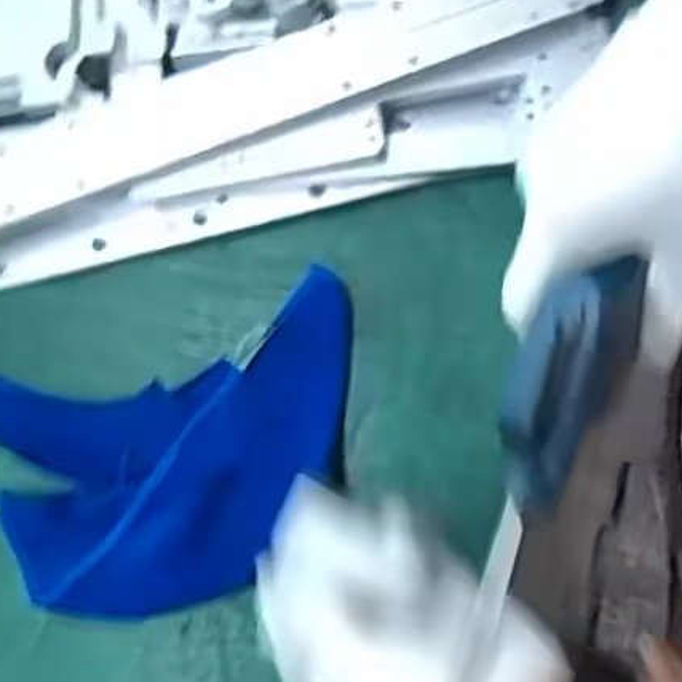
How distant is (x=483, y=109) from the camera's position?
54.7 centimetres

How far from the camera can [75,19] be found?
564 mm

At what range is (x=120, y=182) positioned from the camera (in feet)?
1.76

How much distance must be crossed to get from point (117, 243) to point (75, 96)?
0.283ft

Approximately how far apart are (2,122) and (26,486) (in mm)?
208

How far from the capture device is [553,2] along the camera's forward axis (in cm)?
52.8

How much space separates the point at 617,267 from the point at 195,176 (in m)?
0.33

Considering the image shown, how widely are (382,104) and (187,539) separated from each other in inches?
10.20

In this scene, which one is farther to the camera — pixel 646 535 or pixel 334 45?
pixel 334 45

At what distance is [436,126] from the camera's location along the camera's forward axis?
0.55m

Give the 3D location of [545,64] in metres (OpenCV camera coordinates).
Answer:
(0.117, -0.159, 0.527)

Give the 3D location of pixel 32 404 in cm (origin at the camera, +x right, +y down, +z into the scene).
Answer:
(-16.6, 3.3, 54.4)

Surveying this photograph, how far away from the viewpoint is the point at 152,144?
55.1 cm

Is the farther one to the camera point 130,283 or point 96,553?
point 130,283

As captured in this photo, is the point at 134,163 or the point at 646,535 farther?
the point at 134,163

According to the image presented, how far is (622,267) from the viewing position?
268 millimetres

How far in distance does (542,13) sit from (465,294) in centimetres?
16.8

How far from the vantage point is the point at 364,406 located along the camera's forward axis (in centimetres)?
53.6

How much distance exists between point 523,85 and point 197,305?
22.8cm

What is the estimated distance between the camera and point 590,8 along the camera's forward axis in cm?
53.8

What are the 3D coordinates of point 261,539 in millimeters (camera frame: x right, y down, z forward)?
(-40, 102, 510)
